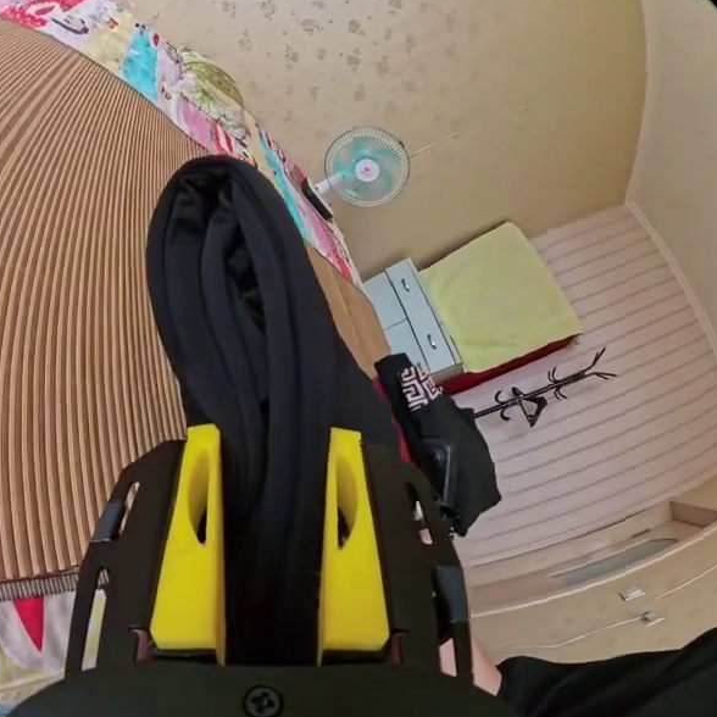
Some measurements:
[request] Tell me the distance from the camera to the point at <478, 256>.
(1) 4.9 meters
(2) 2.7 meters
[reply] 2
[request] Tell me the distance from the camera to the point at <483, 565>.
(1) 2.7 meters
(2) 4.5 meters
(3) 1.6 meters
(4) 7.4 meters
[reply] 1
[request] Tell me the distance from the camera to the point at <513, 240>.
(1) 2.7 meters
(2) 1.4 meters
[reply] 1
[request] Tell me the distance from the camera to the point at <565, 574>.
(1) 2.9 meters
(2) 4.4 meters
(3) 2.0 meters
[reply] 3
